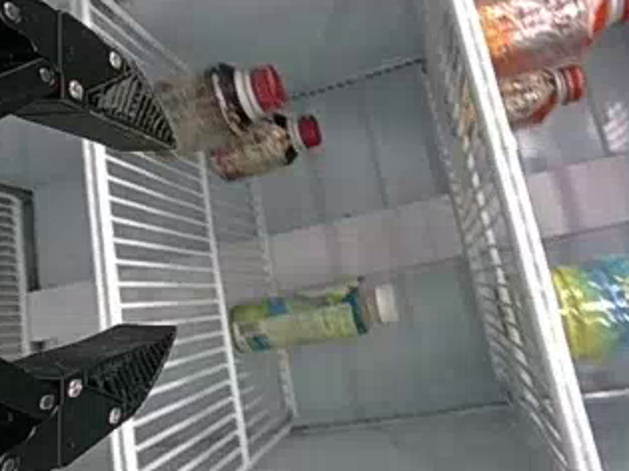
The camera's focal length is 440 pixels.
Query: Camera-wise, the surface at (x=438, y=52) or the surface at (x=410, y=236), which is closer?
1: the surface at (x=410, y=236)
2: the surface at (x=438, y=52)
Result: 2
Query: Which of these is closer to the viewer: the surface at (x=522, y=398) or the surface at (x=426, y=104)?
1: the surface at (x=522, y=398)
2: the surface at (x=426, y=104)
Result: 1
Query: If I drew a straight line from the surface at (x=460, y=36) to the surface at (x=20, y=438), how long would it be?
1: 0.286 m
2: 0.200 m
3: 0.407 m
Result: 1
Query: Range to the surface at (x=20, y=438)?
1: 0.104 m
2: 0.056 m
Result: 1
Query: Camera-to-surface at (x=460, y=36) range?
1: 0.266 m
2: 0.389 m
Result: 1
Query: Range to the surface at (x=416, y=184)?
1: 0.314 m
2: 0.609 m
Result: 2
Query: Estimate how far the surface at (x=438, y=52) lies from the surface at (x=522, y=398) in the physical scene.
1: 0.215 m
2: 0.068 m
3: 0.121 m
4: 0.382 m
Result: 4
